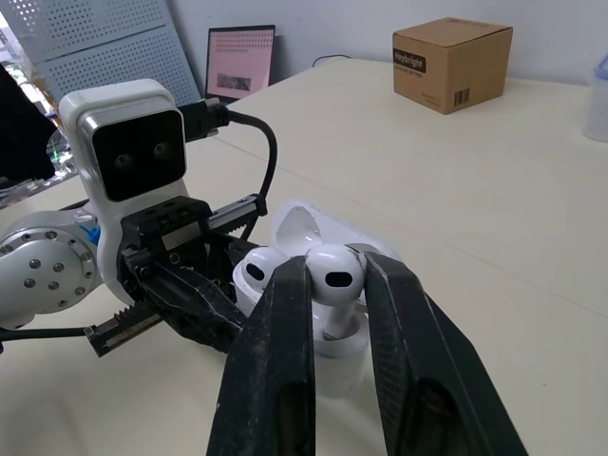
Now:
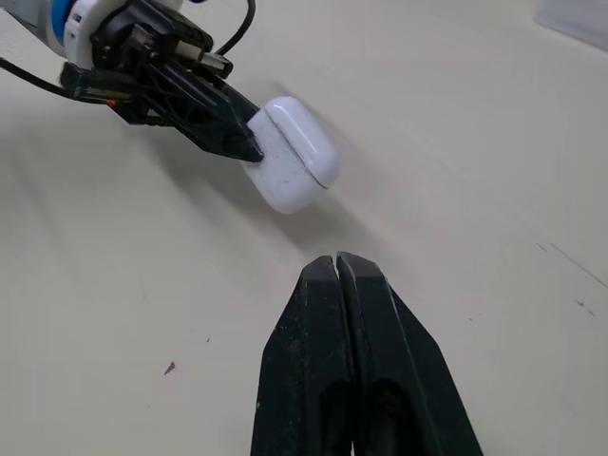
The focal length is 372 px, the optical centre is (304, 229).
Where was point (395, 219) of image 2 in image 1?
[560, 388]
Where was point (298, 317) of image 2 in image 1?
on the gripper
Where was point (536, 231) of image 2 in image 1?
out of view
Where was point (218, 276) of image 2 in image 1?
out of view
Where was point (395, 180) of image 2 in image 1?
[535, 338]
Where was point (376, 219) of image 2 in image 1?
[541, 392]
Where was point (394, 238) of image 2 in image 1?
[573, 413]
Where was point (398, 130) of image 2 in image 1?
[507, 278]
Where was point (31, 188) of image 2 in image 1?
[178, 428]
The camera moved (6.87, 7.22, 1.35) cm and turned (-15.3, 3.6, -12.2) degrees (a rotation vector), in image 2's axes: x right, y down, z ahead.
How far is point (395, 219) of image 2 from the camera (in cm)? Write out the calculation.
Match in image 1: (560, 388)
Lens distortion: small
Without the rotation = (560, 388) rotated by (15.3, -3.6, 12.2) degrees = (483, 318)
Parallax in y = 318 - 219 = 99 px
Pixels from centre = 318 - 229 = 89 px
Depth = (focal length × move down - pixels from centre × move ahead) / parallax = (372 × 7.22 - 89 × 1.35) / 99 = (2685.84 - 120.15) / 99 = 2565.69 / 99 = 25.9 cm
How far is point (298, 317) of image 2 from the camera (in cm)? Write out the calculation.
Match in image 1: it moves with the camera, so can't triangulate
Depth ≈ 7.1 cm
